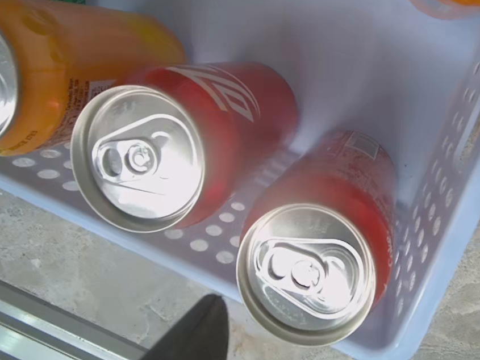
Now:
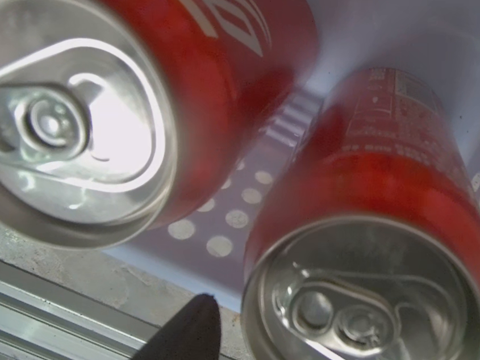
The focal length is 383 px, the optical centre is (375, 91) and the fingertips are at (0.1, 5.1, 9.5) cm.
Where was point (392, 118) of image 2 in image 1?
[335, 157]
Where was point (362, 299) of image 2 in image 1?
[306, 256]
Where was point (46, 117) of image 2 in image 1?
[137, 155]
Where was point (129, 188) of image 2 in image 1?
[176, 196]
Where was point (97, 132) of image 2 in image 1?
[162, 163]
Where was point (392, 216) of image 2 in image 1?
[321, 204]
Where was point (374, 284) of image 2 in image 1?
[313, 246]
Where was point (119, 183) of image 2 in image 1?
[171, 193]
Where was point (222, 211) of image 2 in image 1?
[227, 236]
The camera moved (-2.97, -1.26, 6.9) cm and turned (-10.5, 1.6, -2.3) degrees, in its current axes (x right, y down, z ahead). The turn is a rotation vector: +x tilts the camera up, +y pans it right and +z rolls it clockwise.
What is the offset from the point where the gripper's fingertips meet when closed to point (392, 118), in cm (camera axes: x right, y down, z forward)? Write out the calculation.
In image 1: (335, 157)
Lens distortion: small
With the camera's turn undone = (335, 157) rotated by (10.5, -1.6, 2.3) degrees = (324, 84)
Parallax in x = 324 - 392 = -68 px
Pixels from centre = 324 - 375 = -51 px
Depth = (focal length · move right - pixels from centre · move ahead) / parallax = (383 · (-2.97) - (-51) · 6.9) / (-68) = (-1137.51 - (-351.9)) / (-68) = -785.61 / (-68) = 11.6 cm
Right of the camera = (x - centre x) · depth / focal length = (392 - 375) · 11.6 / 383 = 0.5 cm
Down from the camera = (y - centre y) · depth / focal length = (118 - 91) · 11.6 / 383 = 0.8 cm
From the fingertips = (right, down, depth) - fingertips = (0.5, 0.8, 11.6) - (0.1, 5.1, 9.5) = (0.4, -4.3, 2.1) cm
If I closed now, would that point be between the fingertips? no
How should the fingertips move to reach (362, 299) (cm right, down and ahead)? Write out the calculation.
In image 1: (306, 256)
Lens distortion: small
With the camera's turn undone = (306, 256) rotated by (10.5, -1.6, 2.3) degrees = (294, 176)
Parallax in y = 176 - 299 = -123 px
Pixels from centre = 176 - 91 = 85 px
Depth = (focal length · move down - pixels from centre · move ahead) / parallax = (383 · (-1.26) - 85 · 6.9) / (-123) = (-482.58 - 586.5) / (-123) = -1069.08 / (-123) = 8.7 cm
Right of the camera ≈ -0.3 cm
Down from the camera ≈ 4.4 cm
From the fingertips = (right, down, depth) - fingertips = (-0.3, 4.4, 8.7) - (0.1, 5.1, 9.5) = (-0.4, -0.7, -0.8) cm
If I closed now, would that point be between the fingertips? yes
